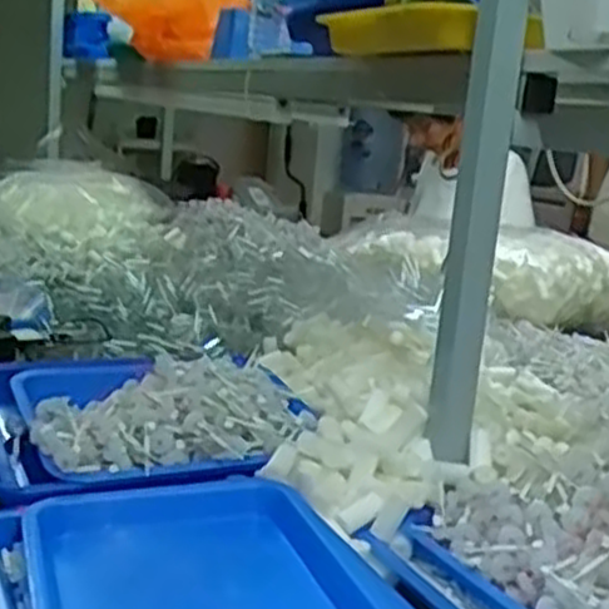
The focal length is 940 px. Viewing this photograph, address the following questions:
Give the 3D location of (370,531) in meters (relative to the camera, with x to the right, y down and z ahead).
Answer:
(0.055, 0.191, 0.787)

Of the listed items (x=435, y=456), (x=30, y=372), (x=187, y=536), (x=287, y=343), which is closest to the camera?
(x=187, y=536)

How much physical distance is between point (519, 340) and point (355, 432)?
0.672 metres

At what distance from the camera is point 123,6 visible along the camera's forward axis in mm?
1832

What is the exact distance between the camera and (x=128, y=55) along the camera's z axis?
2.275m

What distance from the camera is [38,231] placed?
86.79 inches

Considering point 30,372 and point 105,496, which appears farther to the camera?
point 30,372

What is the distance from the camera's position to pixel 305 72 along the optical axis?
1323 mm

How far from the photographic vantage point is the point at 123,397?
0.899 metres

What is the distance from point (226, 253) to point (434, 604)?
1.309 meters

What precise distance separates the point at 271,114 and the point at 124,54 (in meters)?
1.014

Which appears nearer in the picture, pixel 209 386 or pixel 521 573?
pixel 521 573

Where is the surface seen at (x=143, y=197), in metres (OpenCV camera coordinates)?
(-0.408, -0.271, 2.403)

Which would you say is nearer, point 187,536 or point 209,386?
point 187,536

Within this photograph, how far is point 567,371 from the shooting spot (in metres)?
1.412

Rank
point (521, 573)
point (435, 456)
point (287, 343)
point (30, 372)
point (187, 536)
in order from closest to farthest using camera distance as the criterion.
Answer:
point (521, 573) → point (187, 536) → point (435, 456) → point (30, 372) → point (287, 343)

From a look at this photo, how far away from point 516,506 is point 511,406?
1.492 ft

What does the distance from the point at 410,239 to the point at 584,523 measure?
122.0 centimetres

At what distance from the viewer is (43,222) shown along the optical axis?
228.5 cm

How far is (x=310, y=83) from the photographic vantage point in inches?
52.80

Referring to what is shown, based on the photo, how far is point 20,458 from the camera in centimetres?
88.1

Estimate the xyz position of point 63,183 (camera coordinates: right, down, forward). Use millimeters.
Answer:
(-639, -320, 2521)

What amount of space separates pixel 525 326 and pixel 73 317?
0.749 metres
